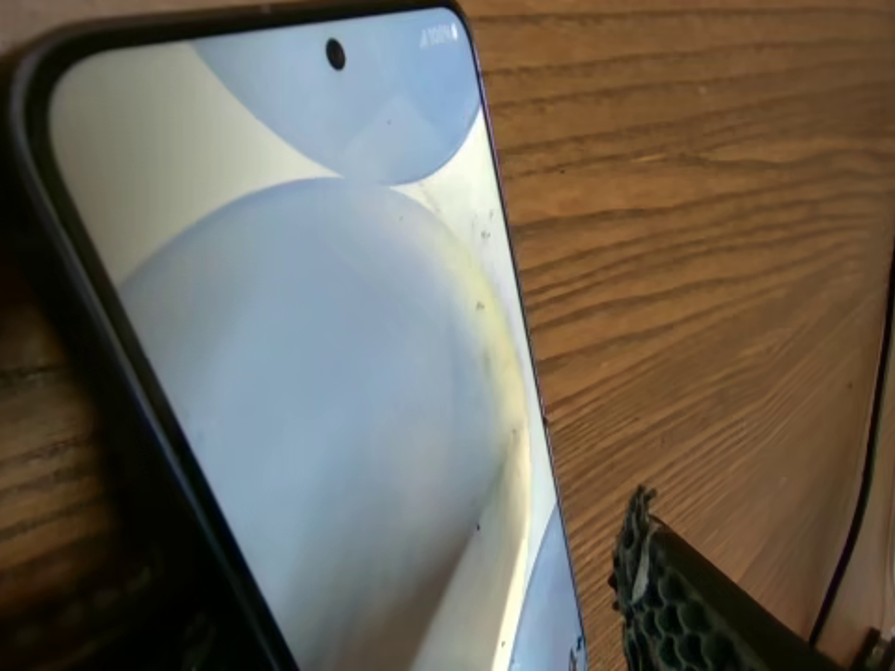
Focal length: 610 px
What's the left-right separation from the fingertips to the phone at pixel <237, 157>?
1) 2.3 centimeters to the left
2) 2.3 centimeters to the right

1) 2.3 centimeters to the left

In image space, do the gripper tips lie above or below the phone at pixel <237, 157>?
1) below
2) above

1) below

